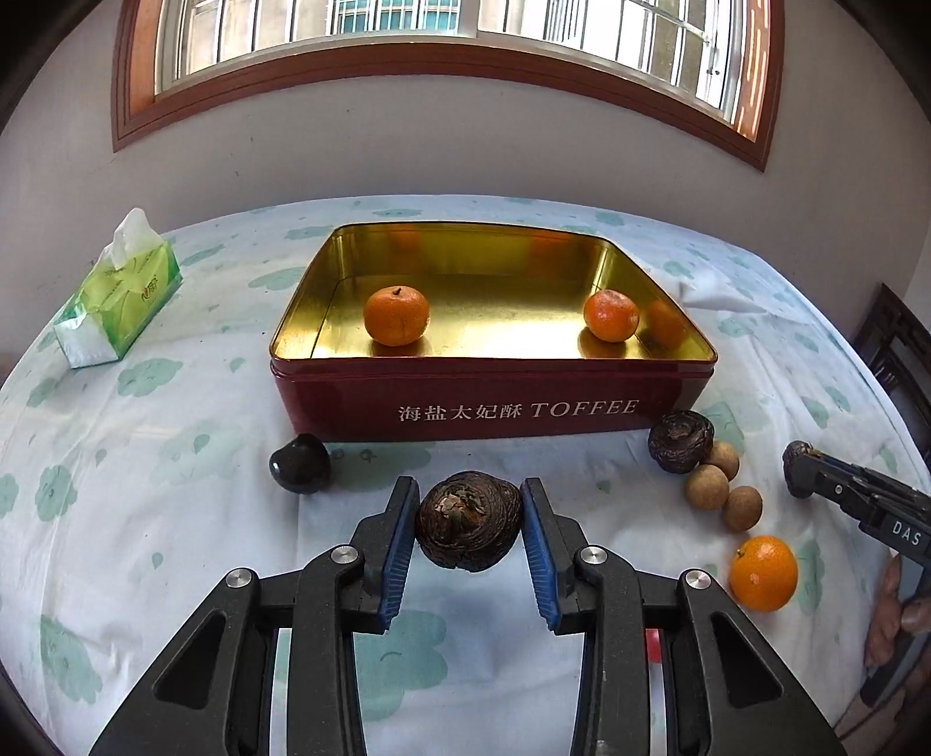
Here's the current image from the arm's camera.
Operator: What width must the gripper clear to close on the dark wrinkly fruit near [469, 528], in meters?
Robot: ~0.032 m.
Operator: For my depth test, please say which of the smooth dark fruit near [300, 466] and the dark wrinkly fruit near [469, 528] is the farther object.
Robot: The smooth dark fruit.
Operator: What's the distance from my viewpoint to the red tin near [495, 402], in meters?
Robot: ~0.160 m.
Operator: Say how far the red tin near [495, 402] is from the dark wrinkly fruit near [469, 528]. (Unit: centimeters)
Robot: ~6.9 cm.
